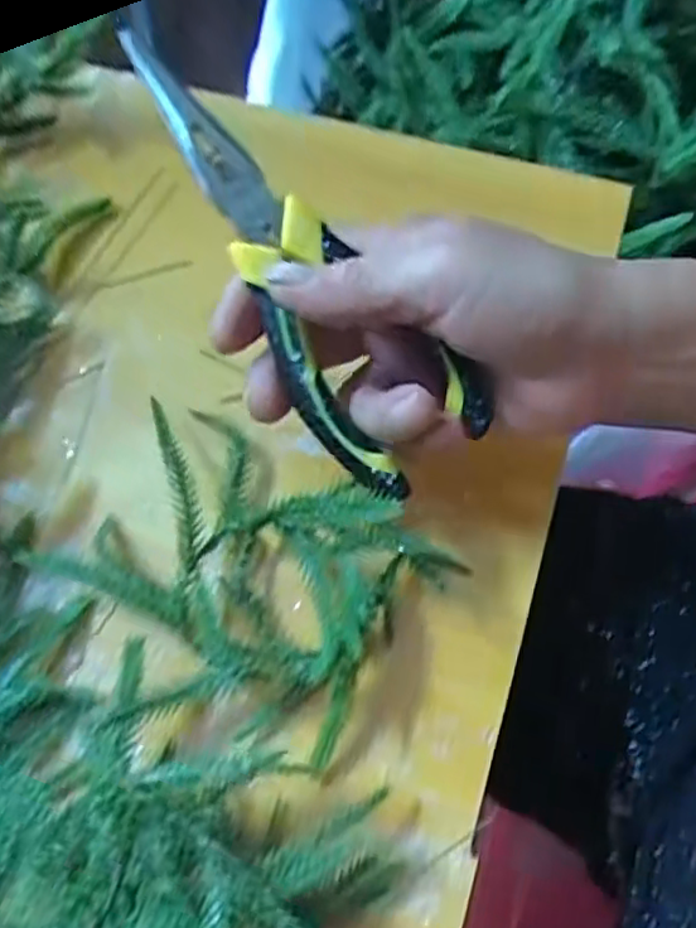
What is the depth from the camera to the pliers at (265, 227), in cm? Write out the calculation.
Edges: (114, 22), (490, 428)
Physical size across the view ~ 17.6 cm
Apparent size = sqrt((490 - 114)**2 + (428 - 22)**2) = 553 px
Focal length ~ 800 px
Distance = focal length * physical size / apparent size = 800 * 17.6 / 553 = 25.5 cm
